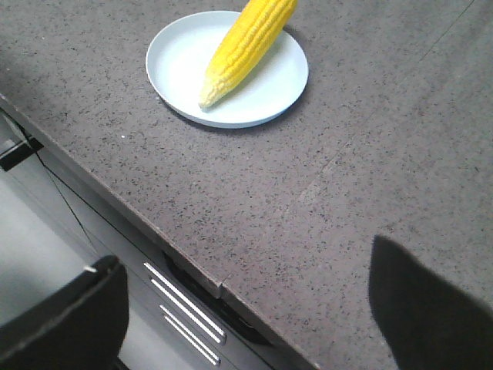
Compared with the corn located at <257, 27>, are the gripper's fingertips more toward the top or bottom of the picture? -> The gripper's fingertips are closer to the bottom edge than the corn located at <257, 27>.
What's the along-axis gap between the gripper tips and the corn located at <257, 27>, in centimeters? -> 35.1 centimeters more.
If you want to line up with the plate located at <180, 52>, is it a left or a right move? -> Left, that's it.
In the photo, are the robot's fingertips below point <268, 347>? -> No.
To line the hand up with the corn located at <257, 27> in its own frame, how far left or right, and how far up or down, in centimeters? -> It's 0.9 centimeters right and 7.7 centimeters up.
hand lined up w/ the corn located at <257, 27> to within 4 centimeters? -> no
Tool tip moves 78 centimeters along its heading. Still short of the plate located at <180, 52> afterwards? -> no
